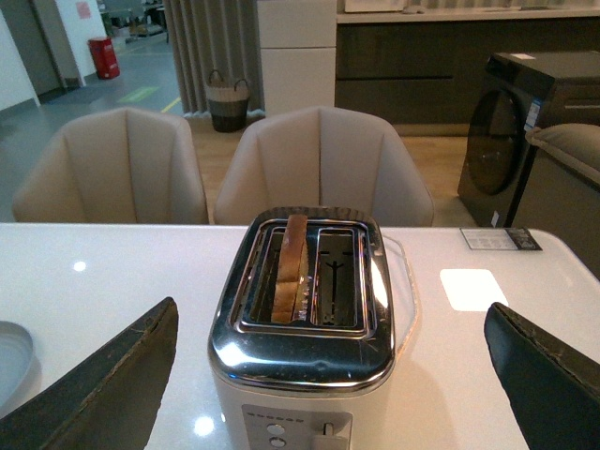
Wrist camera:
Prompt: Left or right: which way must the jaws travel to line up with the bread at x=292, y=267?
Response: left

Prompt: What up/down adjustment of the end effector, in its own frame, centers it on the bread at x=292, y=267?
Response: down 12.8 centimetres

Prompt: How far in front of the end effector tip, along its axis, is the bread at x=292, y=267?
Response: 19.7 centimetres

